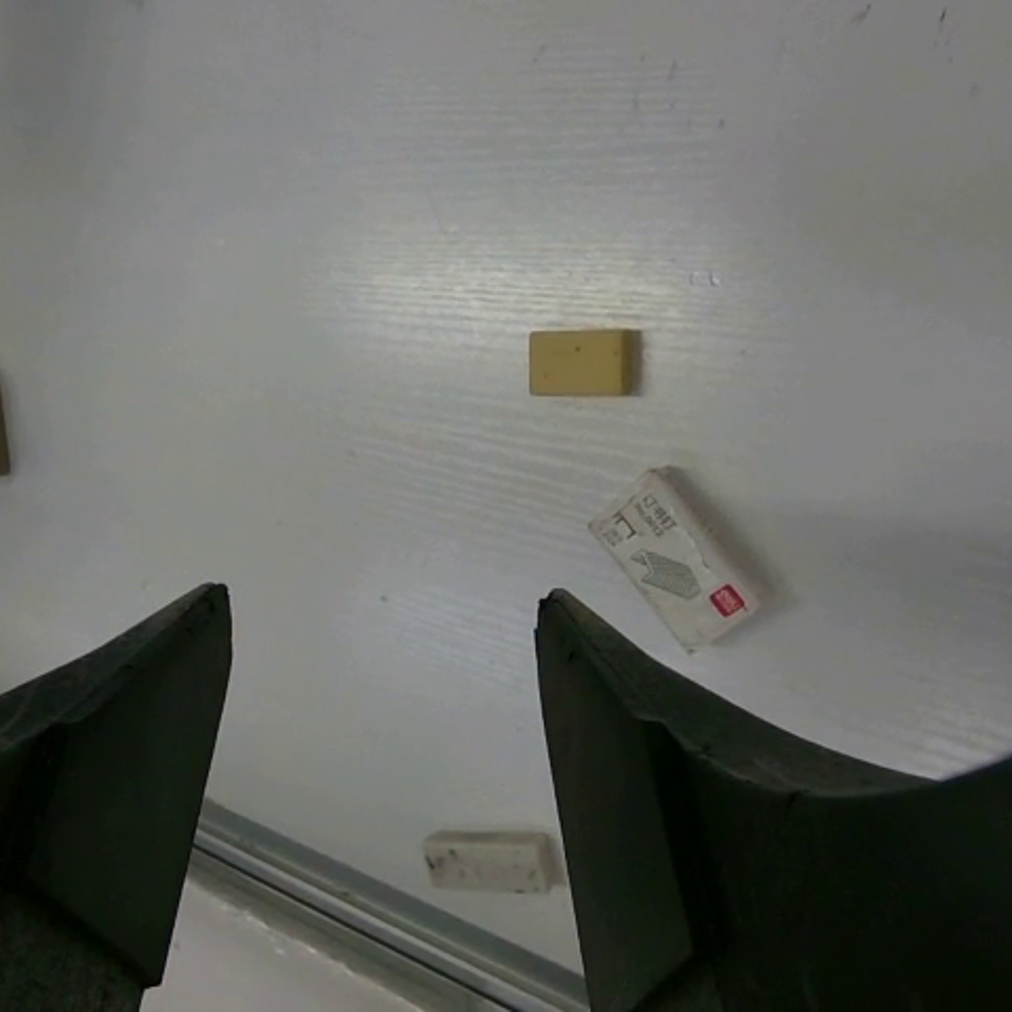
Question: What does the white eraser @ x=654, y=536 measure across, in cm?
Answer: 3.0 centimetres, roughly.

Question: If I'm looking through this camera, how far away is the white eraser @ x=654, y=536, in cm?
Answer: Depth: 26.8 centimetres.

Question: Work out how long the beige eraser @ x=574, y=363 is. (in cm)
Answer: That's around 3.5 centimetres.

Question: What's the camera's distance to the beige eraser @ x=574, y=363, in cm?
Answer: Close to 27.5 centimetres.

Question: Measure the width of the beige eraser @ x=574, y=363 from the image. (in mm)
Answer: Probably around 21 millimetres.

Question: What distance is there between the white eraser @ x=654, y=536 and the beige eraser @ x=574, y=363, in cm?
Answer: About 6.3 centimetres apart.

